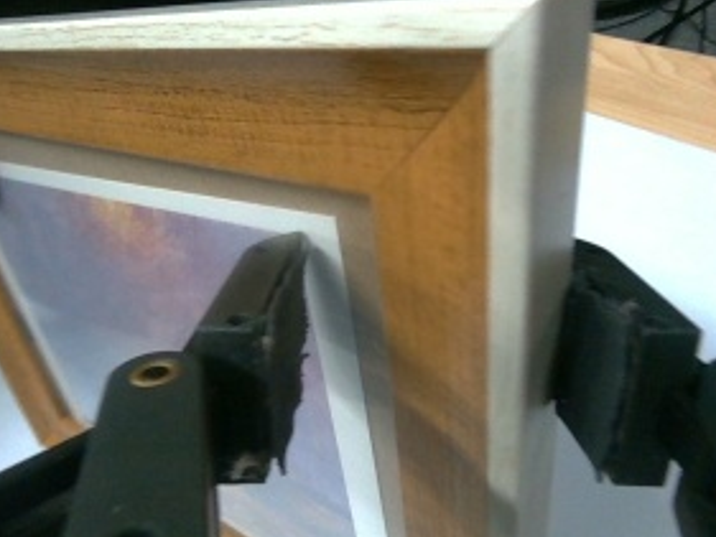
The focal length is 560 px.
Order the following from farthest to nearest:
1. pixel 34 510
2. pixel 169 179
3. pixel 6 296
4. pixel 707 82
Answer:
pixel 707 82
pixel 6 296
pixel 169 179
pixel 34 510

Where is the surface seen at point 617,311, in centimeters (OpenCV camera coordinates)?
(3.5, 0.6, 7.4)

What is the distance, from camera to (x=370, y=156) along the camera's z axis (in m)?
0.08

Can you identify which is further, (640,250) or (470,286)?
(640,250)

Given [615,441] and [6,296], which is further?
[6,296]

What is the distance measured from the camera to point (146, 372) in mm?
70

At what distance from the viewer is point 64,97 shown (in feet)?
0.42

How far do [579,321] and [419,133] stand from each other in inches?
1.45

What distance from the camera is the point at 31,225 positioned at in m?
0.19

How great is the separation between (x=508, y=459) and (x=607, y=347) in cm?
2.4

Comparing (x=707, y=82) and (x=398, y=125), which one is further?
(x=707, y=82)

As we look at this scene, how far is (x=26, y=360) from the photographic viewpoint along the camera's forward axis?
0.24 metres

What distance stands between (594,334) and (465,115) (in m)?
0.04

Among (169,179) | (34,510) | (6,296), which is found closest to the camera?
(34,510)

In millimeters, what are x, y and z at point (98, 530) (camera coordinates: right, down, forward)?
(-22, 22, 47)

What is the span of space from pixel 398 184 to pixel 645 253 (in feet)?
0.70

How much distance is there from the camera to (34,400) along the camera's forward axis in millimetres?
252

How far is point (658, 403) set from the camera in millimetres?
72

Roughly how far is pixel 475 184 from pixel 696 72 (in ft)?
1.16

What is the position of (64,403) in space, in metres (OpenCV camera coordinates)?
(-0.132, 0.061, 0.252)

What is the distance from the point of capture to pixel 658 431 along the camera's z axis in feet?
0.24

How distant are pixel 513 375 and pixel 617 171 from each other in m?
0.24

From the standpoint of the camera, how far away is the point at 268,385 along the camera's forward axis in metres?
0.07
